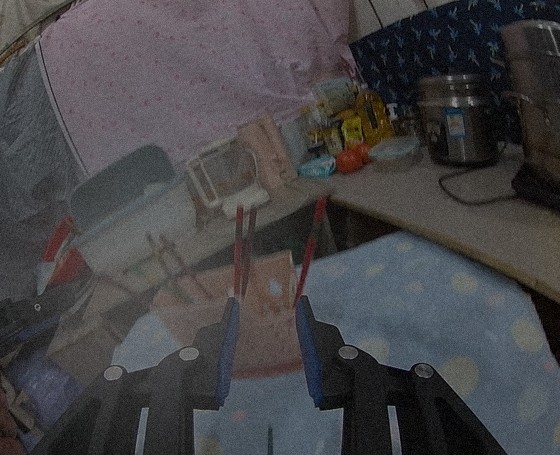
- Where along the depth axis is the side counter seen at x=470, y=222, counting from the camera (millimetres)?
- Roughly 376 millimeters from the viewpoint.
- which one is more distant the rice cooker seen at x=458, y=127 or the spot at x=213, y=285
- That's the rice cooker seen at x=458, y=127.
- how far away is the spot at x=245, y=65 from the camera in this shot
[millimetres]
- It's 861 millimeters away.
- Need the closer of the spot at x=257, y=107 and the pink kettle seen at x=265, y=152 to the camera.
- The closer one is the pink kettle seen at x=265, y=152.
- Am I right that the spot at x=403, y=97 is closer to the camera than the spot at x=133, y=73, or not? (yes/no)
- No
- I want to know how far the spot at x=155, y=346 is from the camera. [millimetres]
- About 424 millimeters from the camera.
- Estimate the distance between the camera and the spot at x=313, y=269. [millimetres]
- 498 millimeters, roughly.
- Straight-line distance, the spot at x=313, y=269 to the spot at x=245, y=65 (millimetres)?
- roughly 840 millimeters
